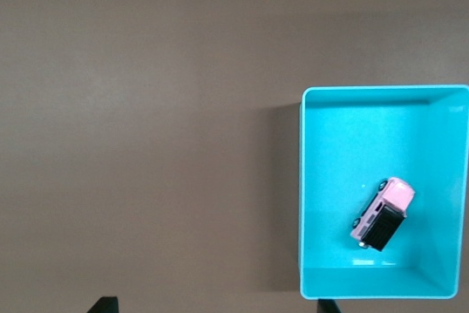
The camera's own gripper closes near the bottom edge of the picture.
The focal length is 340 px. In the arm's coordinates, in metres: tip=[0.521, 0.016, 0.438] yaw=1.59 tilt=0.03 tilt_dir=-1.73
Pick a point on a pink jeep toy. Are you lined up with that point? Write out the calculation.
Pink jeep toy: at (381, 214)
Going straight down, the gripper lands at: (242, 192)
Offset right in the picture ≈ 0.213 m
Offset up in the picture ≈ -0.028 m
Picture right, in the arm's axes = (cos(yaw), sin(yaw)) = (cos(1.59), sin(1.59)) = (-0.019, 1.000)
Picture up, in the arm's axes = (-sin(yaw), cos(yaw)) = (-1.000, -0.019)
Move = offset right × picture right + offset up × picture up = 0.213 × (-0.019, 1.000) + (-0.028) × (-1.000, -0.019) = (0.024, 0.214) m
Target = tip + move = (0.521, 0.016) + (0.024, 0.214) = (0.545, 0.230) m
Distance to move = √(0.024² + 0.214²) = 0.215 m
Lined up (within 0.02 m)? 0.215 ≥ 0.02, so no
